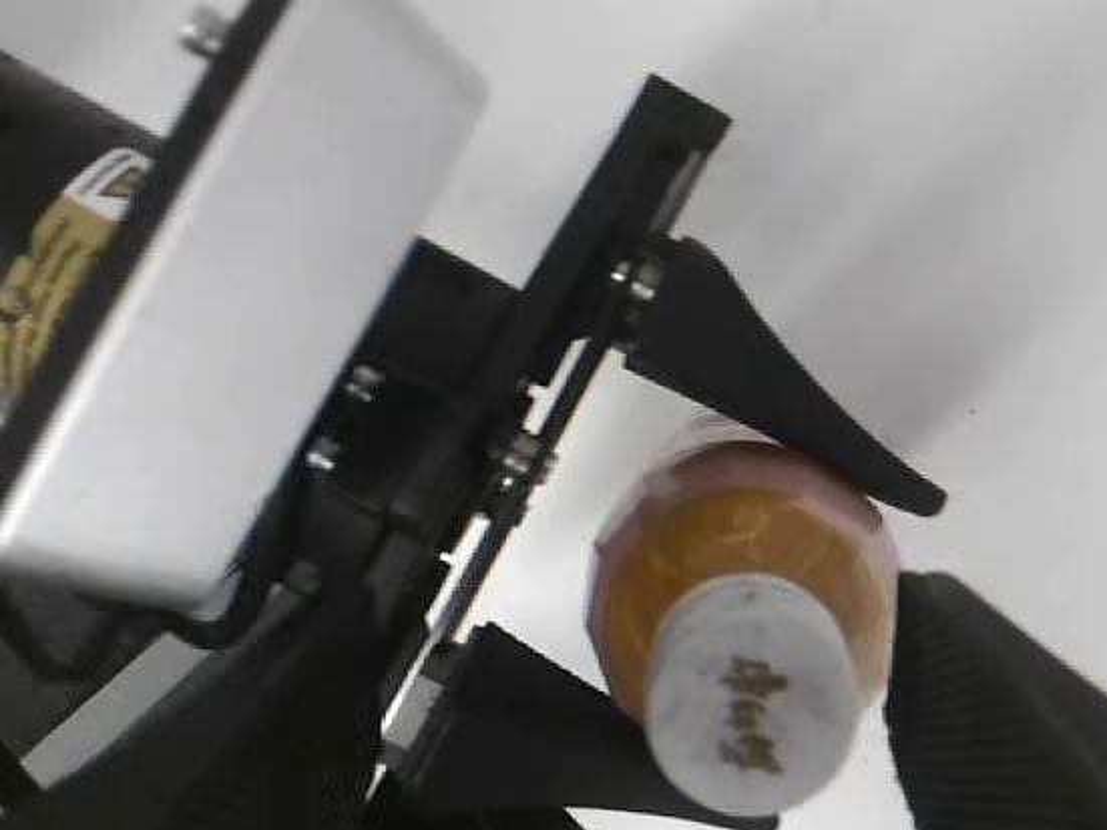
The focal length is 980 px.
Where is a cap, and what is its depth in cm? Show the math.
Pixel: (756, 694)
Endpoints: (708, 807), (794, 586)
Apparent size = sqrt((794 - 708)**2 + (807 - 586)**2) = 237 px
Real size ~ 3.3 cm
Depth = focal length * real size / apparent size = 980 * 3.3 / 237 = 13.6 cm
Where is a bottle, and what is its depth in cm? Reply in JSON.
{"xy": [744, 597], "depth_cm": 14.0}
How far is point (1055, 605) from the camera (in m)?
0.34
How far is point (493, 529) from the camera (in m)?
0.20
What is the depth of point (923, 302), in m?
0.34
